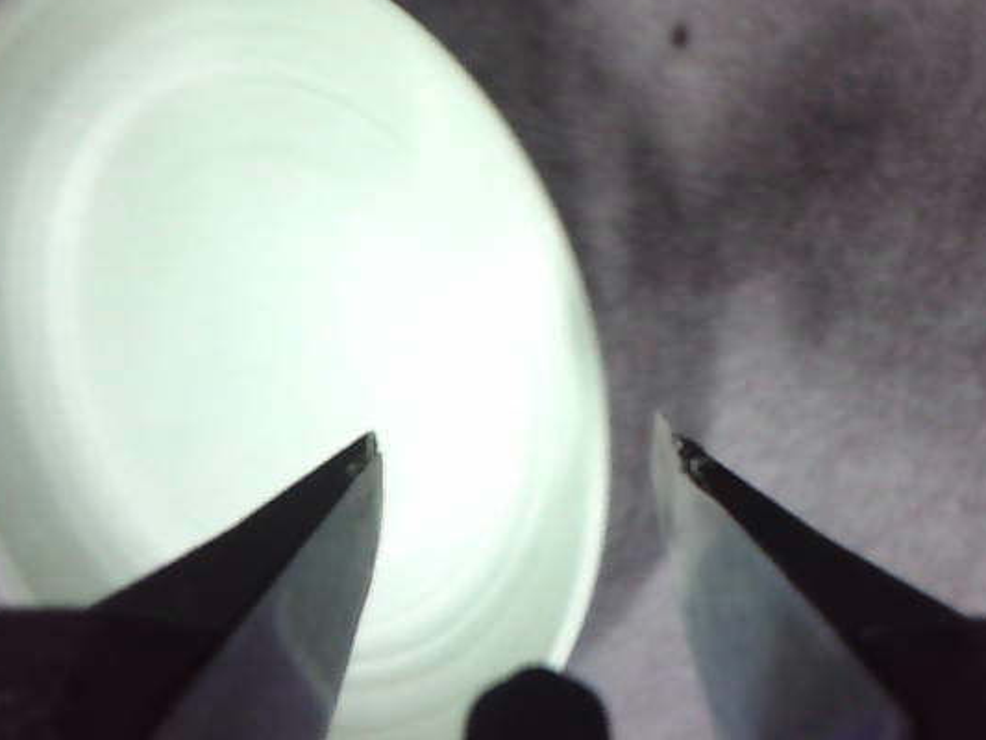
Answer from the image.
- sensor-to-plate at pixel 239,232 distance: 21 centimetres
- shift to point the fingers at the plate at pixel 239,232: 7 centimetres left, then 1 centimetre up
